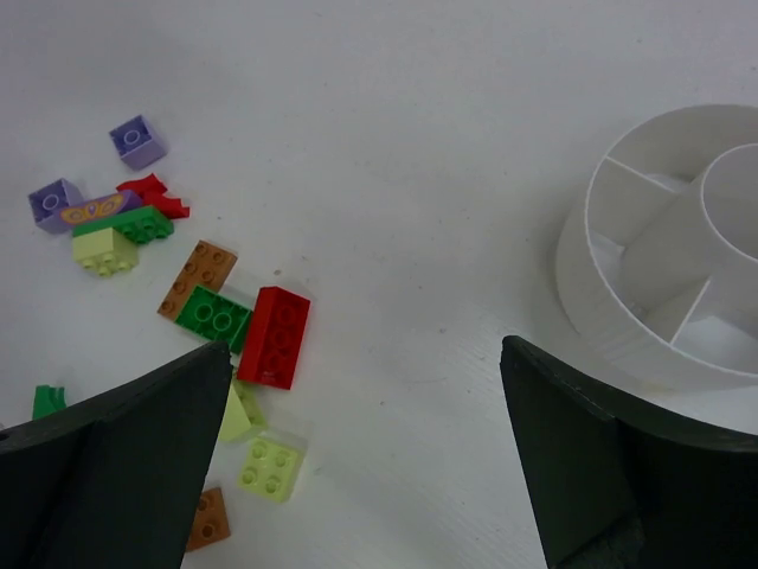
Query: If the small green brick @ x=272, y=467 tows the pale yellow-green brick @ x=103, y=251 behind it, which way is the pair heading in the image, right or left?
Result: right
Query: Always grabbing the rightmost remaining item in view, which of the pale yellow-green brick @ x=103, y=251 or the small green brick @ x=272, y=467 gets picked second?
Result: the pale yellow-green brick
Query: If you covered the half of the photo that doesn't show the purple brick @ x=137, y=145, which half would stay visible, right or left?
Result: left
